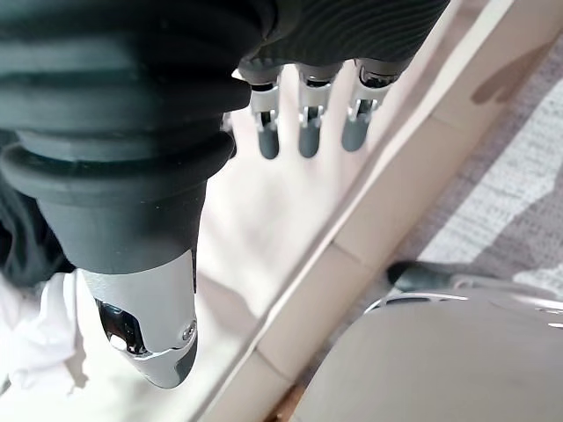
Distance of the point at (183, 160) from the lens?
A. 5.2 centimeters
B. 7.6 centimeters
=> A
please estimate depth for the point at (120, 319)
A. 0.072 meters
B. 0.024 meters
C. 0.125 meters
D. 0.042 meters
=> A
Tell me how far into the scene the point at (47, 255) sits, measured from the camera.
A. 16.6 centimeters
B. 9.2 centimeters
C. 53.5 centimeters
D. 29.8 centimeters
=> D
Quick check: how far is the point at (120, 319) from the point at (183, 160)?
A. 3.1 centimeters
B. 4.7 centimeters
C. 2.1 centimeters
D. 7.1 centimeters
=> B
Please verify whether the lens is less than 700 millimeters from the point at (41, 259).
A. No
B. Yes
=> B
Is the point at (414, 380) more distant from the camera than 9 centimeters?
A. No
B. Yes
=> B
